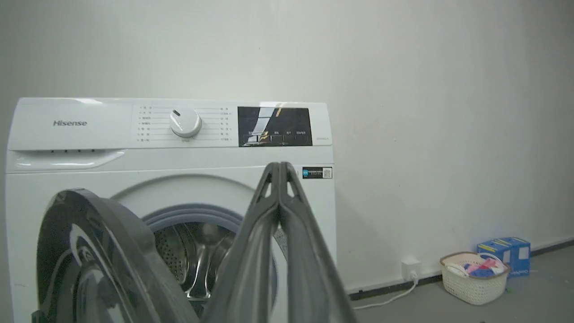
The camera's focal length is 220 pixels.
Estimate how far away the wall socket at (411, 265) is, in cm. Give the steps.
Physical span ≈ 11.9 cm
Edges: (411, 255), (411, 280)
Span in pixels = 280 − 255 = 25 px
Distance from the camera = focal length × physical span / span in pixels = 220 × 11.9 / 25 = 104.7 cm
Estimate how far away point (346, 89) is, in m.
1.05
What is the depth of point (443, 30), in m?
1.14
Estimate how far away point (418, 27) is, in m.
1.12
